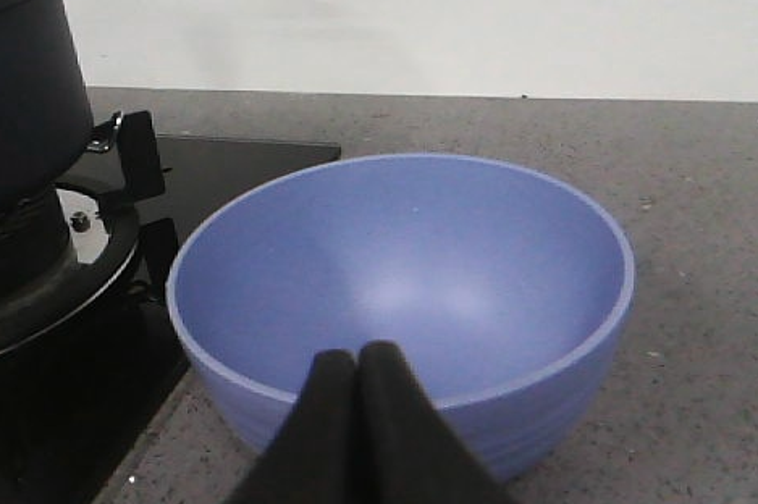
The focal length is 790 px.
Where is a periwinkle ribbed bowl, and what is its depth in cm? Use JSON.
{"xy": [480, 264], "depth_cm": 32.1}
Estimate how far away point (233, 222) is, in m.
0.29
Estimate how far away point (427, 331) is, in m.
0.32
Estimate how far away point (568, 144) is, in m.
0.48
